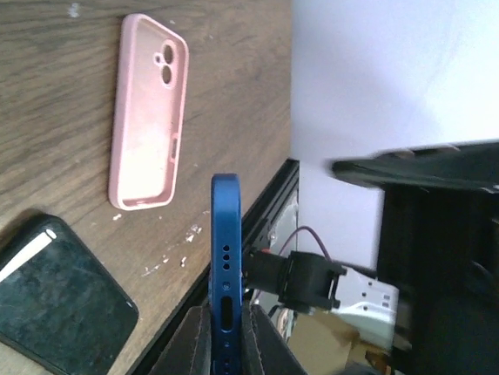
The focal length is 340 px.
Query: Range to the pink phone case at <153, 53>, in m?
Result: 0.286 m
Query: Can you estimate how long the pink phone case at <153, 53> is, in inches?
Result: 6.1 in
